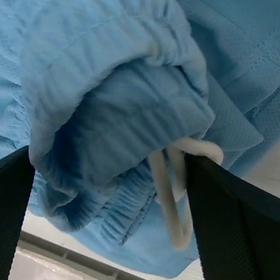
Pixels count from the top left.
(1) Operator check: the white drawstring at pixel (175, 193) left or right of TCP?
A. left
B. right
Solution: B.
